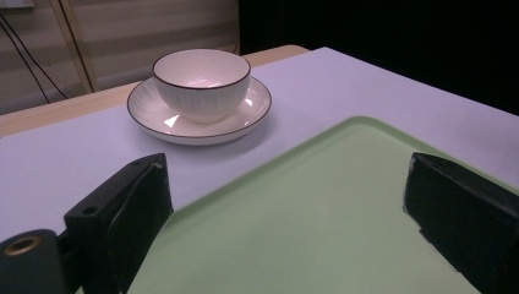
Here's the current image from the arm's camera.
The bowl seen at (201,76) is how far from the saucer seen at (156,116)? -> 81 millimetres
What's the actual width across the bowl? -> 100 millimetres
